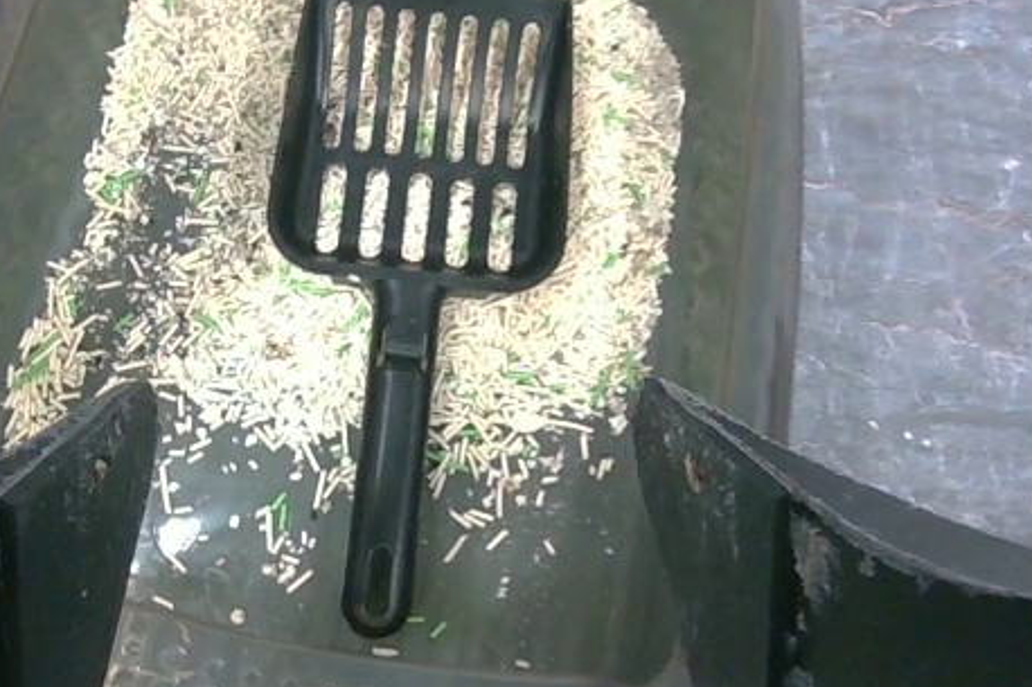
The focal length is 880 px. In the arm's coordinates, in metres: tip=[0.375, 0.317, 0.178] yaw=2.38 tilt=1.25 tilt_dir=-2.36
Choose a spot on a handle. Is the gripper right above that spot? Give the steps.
Handle: at (377, 595)
Spot straight below the gripper: (369, 512)
Gap right in the image ≈ 0.003 m
Gap up in the image ≈ -0.025 m
Image right, in the arm's axes = (cos(yaw), sin(yaw)) = (cos(2.38), sin(2.38)) = (-0.724, 0.690)
Image up, in the arm's axes = (-sin(yaw), cos(yaw)) = (-0.690, -0.724)
Move = gap right × image right + gap up × image up = 0.003 × (-0.724, 0.690) + (-0.025) × (-0.690, -0.724) = (0.015, 0.020) m
Target = tip + move = (0.375, 0.317) + (0.015, 0.020) = (0.390, 0.337) m
Length of the move = √(0.015² + 0.020²) = 0.025 m
Lined up (within 0.02 m)? 0.025 ≥ 0.02, so no
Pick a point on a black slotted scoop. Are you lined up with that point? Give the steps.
Black slotted scoop: at (422, 156)
Spot straight below the gripper: (369, 512)
Gap right in the image ≈ 0.021 m
Gap up in the image ≈ 0.133 m
Image right, in the arm's axes = (cos(yaw), sin(yaw)) = (cos(2.38), sin(2.38)) = (-0.724, 0.690)
Image up, in the arm's axes = (-sin(yaw), cos(yaw)) = (-0.690, -0.724)
Move = gap right × image right + gap up × image up = 0.021 × (-0.724, 0.690) + 0.133 × (-0.690, -0.724) = (-0.107, -0.082) m
Target = tip + move = (0.375, 0.317) + (-0.107, -0.082) = (0.268, 0.235) m
Length of the move = √((-0.107)² + (-0.082)²) = 0.135 m
Lined up (within 0.02 m)? 0.135 ≥ 0.02, so no
